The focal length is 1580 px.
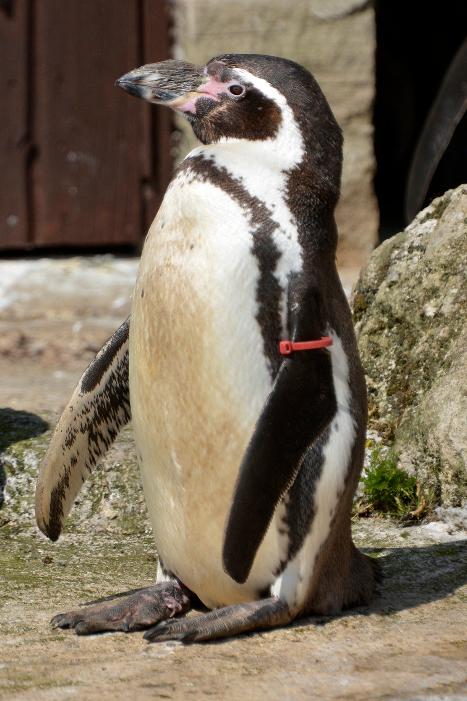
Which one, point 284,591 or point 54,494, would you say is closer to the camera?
point 284,591

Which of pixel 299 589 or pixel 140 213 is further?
pixel 140 213

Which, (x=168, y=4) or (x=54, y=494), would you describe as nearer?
(x=54, y=494)

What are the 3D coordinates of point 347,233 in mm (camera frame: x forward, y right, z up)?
(11656, 840, 858)

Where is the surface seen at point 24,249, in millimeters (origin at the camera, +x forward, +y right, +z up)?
(11805, -1558, 753)

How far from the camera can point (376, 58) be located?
17281mm

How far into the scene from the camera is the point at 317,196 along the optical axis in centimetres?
396

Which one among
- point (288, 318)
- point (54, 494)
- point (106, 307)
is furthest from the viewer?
point (106, 307)

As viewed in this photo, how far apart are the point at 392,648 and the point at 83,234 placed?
840 centimetres

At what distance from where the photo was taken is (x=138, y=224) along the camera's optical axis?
11.8 m

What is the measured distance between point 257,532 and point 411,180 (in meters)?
6.23

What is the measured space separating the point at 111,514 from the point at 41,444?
1.40ft

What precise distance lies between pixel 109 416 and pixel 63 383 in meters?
3.69

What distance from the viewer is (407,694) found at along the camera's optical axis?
119 inches

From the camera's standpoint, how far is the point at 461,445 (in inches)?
201

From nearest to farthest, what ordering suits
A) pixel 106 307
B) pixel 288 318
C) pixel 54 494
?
pixel 288 318 < pixel 54 494 < pixel 106 307

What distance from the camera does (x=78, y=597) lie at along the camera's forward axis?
171 inches

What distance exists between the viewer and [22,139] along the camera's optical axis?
36.7 ft

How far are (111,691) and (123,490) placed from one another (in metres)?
2.54

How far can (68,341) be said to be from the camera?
950 centimetres

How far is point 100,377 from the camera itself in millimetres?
4641

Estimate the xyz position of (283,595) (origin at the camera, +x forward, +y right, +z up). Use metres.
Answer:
(3.87, 0.12, -0.60)

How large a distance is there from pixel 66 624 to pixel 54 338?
5.80 meters
